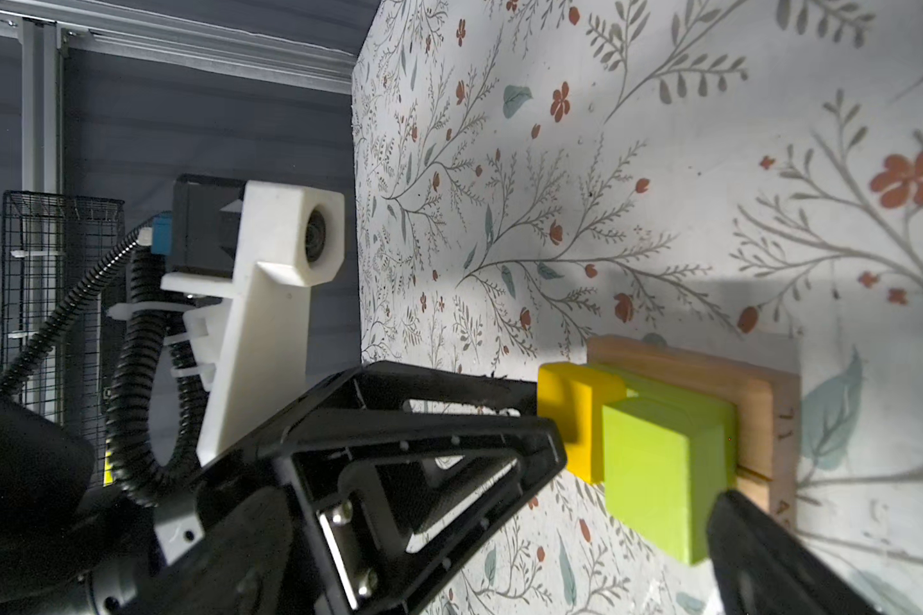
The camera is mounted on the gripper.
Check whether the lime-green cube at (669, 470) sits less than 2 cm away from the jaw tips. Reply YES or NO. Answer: NO
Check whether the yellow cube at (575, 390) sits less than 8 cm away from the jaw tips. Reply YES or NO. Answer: YES
